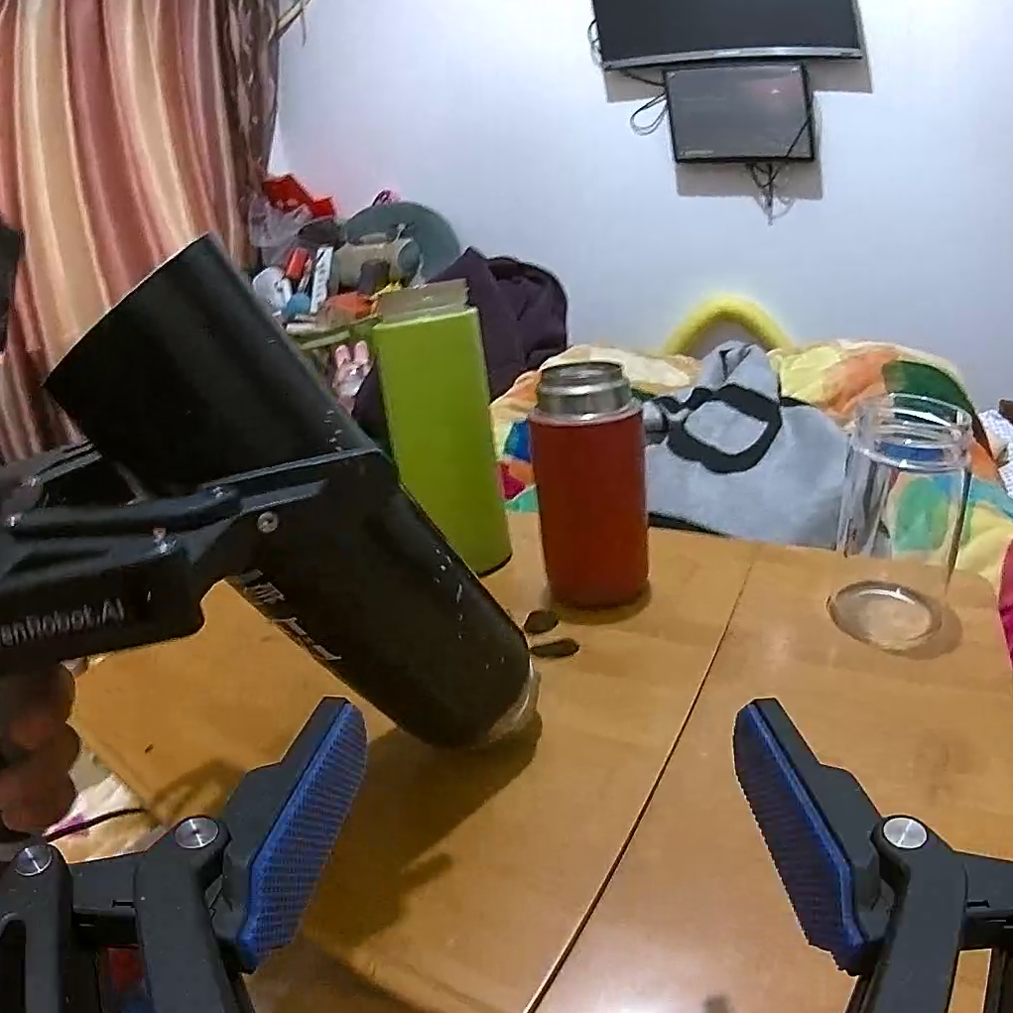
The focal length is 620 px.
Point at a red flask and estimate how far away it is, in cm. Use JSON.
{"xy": [593, 492], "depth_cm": 31.1}
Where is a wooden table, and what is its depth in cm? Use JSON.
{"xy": [658, 740], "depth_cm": 24.6}
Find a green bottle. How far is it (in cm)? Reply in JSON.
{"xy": [444, 433], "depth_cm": 35.0}
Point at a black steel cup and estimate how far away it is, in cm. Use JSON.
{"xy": [426, 634], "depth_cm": 19.3}
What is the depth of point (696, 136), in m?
1.355
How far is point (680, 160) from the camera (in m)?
1.423
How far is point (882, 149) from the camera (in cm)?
119.4
